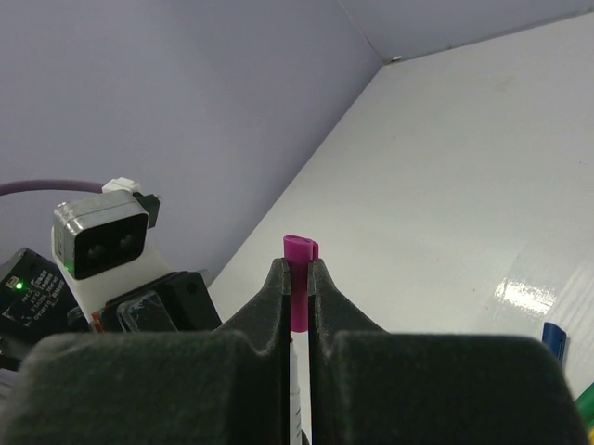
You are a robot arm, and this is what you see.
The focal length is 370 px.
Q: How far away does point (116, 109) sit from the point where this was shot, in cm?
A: about 65.9 cm
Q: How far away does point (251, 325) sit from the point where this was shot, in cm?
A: about 8.1 cm
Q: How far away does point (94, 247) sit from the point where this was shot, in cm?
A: about 19.2 cm
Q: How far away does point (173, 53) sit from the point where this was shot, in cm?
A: about 67.8 cm
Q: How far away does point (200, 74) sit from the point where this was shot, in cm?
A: about 70.7 cm
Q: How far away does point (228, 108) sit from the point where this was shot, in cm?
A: about 74.5 cm
